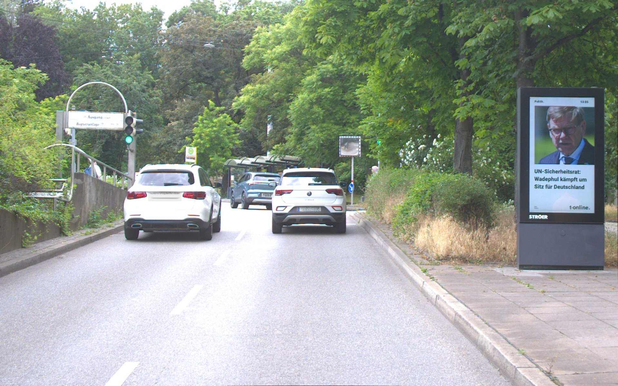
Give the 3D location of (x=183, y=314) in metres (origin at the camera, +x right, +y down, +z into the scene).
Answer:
(-1.35, 1.36, 12.06)

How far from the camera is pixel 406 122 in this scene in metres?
34.1

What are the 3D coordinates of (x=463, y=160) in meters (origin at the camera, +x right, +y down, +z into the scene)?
(3.90, -0.70, 27.54)

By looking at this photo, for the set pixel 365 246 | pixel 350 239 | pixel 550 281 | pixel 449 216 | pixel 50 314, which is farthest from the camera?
pixel 350 239

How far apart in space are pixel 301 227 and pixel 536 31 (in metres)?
10.6

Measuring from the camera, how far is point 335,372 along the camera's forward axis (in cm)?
860

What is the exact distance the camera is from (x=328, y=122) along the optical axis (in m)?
56.4

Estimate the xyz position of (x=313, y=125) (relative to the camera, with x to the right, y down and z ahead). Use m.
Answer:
(0.35, -3.35, 58.14)

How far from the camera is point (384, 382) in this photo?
8.21 metres

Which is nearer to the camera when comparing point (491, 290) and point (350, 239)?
point (491, 290)

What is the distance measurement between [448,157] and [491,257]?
1133 cm

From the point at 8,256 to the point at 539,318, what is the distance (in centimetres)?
951

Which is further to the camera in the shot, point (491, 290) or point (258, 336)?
point (491, 290)

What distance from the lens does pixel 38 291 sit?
14203 millimetres

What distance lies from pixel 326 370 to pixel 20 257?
975 cm

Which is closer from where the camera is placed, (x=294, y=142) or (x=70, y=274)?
(x=70, y=274)

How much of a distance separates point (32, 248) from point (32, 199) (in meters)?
2.10

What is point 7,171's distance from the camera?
16651mm

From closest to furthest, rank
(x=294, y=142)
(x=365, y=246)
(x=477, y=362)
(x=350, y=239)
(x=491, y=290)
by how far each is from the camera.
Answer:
(x=477, y=362), (x=491, y=290), (x=365, y=246), (x=350, y=239), (x=294, y=142)

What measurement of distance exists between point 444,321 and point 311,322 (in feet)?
4.62

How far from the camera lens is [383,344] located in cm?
1013

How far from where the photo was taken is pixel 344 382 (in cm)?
816

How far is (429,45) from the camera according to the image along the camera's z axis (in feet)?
73.2
